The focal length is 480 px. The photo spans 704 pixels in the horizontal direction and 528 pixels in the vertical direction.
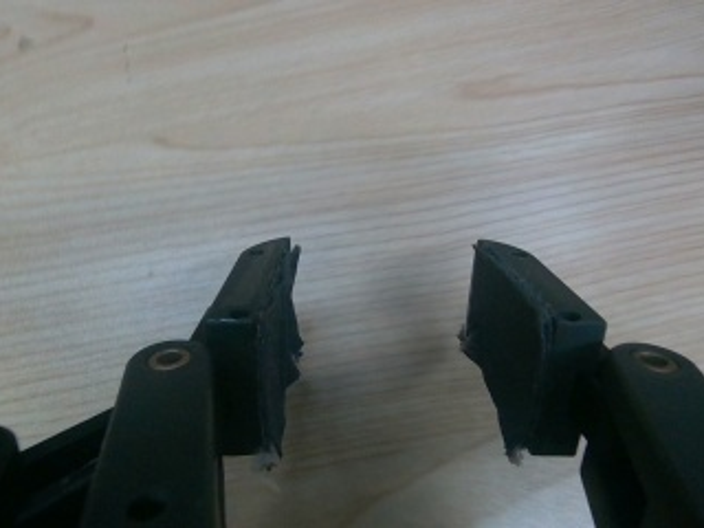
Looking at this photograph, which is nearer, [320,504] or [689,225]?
[320,504]

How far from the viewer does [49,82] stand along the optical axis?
140mm

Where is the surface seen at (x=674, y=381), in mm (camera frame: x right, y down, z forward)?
(43, 16, 65)

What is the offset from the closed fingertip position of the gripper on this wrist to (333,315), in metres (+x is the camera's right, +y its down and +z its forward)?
(-0.011, 0.005, 0.004)

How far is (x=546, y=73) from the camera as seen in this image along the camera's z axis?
14.8 centimetres

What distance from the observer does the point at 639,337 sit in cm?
11.8

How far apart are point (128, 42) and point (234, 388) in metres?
0.127

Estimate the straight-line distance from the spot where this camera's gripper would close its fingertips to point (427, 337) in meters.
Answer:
0.016

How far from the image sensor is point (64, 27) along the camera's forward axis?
148mm

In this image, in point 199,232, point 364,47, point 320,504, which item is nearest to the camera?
point 320,504

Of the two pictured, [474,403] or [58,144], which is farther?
[58,144]

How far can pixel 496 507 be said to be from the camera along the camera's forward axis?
104 millimetres

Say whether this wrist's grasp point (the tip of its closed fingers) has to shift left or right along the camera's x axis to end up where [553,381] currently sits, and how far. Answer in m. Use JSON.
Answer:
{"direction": "right", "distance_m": 0.024}

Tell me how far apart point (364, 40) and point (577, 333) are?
4.62 inches

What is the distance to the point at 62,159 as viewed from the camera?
131 mm

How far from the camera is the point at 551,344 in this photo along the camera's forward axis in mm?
70

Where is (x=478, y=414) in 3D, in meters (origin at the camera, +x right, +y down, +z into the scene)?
(0.029, 0.035, 0.111)

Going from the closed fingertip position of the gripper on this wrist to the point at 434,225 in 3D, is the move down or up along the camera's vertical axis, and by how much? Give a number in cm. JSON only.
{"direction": "up", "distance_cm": 1.8}

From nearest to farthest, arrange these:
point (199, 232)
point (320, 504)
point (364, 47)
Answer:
point (320, 504) → point (199, 232) → point (364, 47)

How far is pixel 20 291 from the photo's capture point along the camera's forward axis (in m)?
0.117

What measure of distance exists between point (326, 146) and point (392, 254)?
0.037m

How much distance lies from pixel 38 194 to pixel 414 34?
0.396ft

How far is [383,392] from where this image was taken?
0.111 metres

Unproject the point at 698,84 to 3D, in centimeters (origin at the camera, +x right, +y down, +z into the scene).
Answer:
(10.6, -5.5, 14.9)

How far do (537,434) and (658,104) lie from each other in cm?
12.1

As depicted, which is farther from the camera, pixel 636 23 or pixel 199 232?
pixel 636 23

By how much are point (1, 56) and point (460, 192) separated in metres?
0.146
